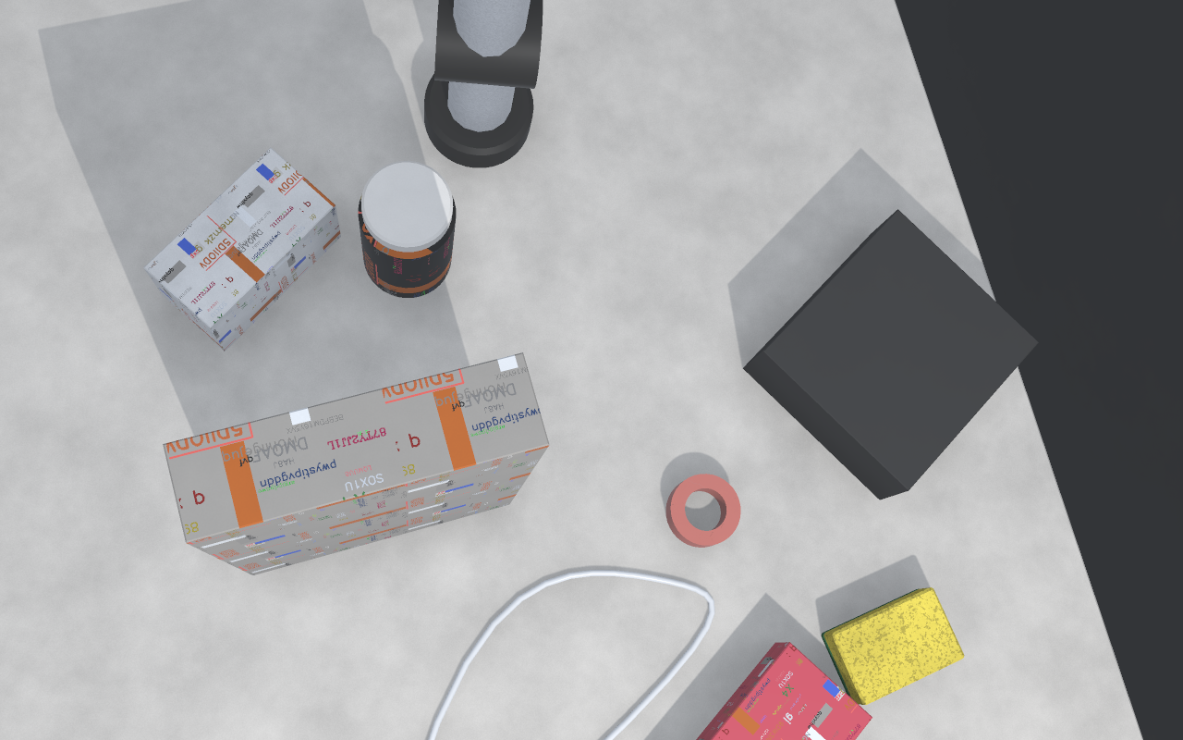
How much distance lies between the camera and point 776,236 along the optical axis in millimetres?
1043

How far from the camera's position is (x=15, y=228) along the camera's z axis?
0.961 meters

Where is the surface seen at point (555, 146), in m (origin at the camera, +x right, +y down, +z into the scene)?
(-0.029, -0.179, 1.033)

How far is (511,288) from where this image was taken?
1003 mm

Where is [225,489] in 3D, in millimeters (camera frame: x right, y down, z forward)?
(-187, 61, 659)

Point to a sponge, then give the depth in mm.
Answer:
(892, 646), 954 mm

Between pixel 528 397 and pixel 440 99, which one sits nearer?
pixel 528 397

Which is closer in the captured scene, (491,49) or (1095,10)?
(491,49)

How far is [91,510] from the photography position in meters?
0.926

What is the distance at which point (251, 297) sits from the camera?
91.9cm

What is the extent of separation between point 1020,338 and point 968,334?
0.042 metres

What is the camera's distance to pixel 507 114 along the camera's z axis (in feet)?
3.251

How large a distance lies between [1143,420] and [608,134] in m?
0.524

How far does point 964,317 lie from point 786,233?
157mm

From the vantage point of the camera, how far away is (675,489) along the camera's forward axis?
0.972 meters

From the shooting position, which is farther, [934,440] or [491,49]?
[934,440]

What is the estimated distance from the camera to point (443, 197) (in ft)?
2.881

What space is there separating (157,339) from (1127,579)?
88.2 centimetres
